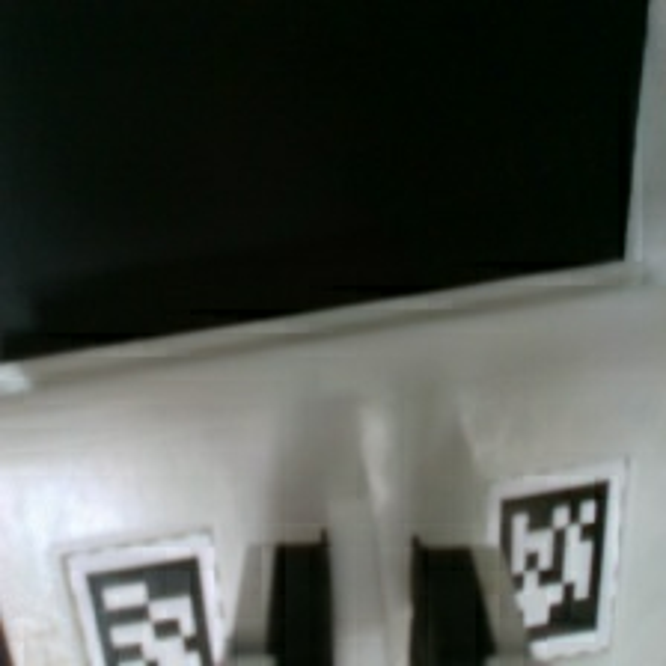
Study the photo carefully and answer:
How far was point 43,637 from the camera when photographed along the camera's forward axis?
0.08 metres

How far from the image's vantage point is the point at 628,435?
0.08m

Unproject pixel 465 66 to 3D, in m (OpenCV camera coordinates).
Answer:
(0.022, -0.025, 0.081)

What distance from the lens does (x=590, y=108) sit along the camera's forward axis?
3.29 inches

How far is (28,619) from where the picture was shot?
76 millimetres

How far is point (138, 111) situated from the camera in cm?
7.9

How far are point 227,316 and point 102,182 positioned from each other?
2.5cm

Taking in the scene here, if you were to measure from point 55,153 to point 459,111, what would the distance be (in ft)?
0.23

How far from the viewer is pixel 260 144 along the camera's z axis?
81mm

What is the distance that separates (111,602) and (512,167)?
0.08 m

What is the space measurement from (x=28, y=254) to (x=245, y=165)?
0.130 feet

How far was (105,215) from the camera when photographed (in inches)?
3.26

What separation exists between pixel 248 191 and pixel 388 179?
0.03 metres

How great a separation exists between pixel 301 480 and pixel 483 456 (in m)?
0.03

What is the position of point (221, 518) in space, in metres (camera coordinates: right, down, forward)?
(-0.019, 0.017, 0.076)

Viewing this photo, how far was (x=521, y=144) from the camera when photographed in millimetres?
84

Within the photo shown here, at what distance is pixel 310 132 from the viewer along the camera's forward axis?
0.267 feet

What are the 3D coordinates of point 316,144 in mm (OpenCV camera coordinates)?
(-4, -18, 82)
